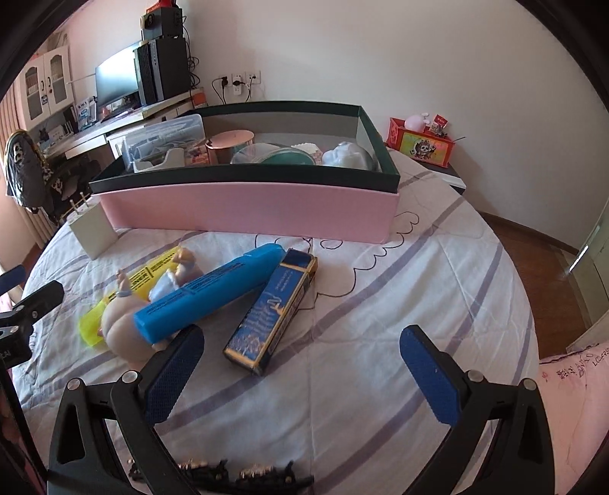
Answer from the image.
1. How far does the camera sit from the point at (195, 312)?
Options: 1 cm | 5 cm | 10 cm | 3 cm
10 cm
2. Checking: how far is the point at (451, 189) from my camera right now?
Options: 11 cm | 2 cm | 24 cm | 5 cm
24 cm
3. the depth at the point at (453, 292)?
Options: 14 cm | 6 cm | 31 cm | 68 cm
14 cm
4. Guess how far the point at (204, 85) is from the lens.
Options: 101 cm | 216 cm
101 cm
